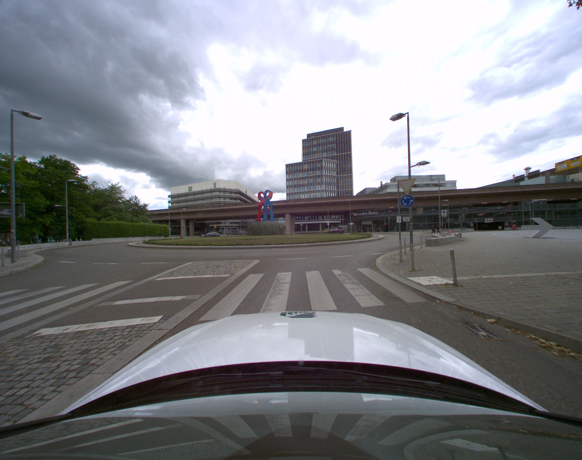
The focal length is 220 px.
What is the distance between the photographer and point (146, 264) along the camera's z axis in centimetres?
1119

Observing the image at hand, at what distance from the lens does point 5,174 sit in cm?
2778

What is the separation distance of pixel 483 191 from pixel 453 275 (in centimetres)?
7426

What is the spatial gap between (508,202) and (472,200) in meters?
9.24

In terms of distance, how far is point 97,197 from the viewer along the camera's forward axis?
54.2 m

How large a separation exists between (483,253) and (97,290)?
15.0 m

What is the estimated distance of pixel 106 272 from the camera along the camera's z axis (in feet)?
29.8

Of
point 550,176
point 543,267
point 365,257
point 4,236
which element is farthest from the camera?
point 550,176

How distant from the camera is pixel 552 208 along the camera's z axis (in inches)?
2214

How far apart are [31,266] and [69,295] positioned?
917cm

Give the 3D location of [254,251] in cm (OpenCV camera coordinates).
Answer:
(-303, 166, 1630)

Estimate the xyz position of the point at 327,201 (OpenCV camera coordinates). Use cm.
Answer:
(1080, -880, 7188)

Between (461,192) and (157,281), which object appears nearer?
(157,281)

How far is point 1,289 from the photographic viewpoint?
6831 millimetres

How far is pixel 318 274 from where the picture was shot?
727 centimetres

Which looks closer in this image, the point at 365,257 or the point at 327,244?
the point at 365,257

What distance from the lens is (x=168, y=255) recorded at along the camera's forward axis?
14.7 metres

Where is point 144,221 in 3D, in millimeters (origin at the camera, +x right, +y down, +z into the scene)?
(-42990, -1941, 62129)

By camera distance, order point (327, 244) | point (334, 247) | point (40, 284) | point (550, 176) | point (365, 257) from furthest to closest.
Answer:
point (550, 176) → point (327, 244) → point (334, 247) → point (365, 257) → point (40, 284)

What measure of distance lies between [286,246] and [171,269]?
35.6ft

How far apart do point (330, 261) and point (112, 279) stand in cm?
845

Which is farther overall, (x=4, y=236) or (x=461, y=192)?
(x=461, y=192)

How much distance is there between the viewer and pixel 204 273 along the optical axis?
7.85 meters
